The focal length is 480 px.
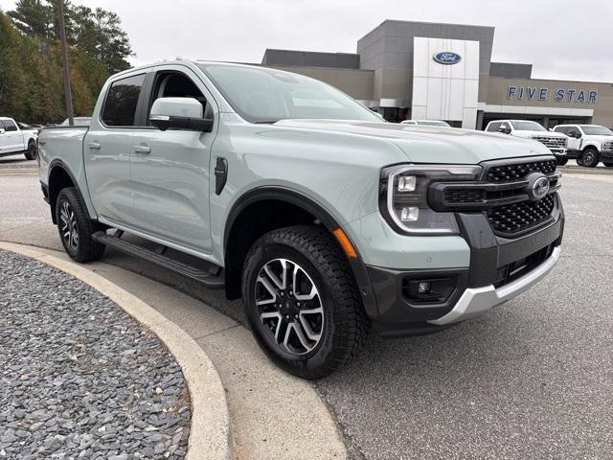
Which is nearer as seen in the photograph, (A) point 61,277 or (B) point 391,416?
(B) point 391,416

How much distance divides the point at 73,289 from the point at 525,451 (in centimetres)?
349

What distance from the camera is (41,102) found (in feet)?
132

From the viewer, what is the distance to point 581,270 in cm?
503

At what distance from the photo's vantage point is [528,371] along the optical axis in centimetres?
296

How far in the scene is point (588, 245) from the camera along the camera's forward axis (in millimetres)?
6145

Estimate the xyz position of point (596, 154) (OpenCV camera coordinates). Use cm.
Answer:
(1183, -307, 1980)

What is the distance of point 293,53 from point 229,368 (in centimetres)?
5364

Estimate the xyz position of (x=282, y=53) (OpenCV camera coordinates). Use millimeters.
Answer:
(-2624, -18988, 52094)

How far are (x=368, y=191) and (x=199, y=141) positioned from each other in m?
1.44

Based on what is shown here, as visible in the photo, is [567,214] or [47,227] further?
[567,214]

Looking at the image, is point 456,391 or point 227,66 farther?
point 227,66

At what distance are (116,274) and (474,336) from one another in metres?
3.37

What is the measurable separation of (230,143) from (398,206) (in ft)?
4.12

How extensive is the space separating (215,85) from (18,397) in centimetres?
223

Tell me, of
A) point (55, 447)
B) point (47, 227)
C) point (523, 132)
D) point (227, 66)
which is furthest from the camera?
point (523, 132)

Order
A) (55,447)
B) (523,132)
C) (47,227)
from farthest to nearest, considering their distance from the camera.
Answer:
(523,132) → (47,227) → (55,447)

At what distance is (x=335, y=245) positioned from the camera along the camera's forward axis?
2.63 meters

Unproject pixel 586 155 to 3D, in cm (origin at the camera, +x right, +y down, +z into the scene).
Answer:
(1171, -310, 2027)

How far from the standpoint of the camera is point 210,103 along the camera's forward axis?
10.9ft

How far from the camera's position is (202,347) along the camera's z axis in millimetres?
3270

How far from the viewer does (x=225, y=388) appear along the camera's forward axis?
2756 mm

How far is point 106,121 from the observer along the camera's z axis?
4.55 meters
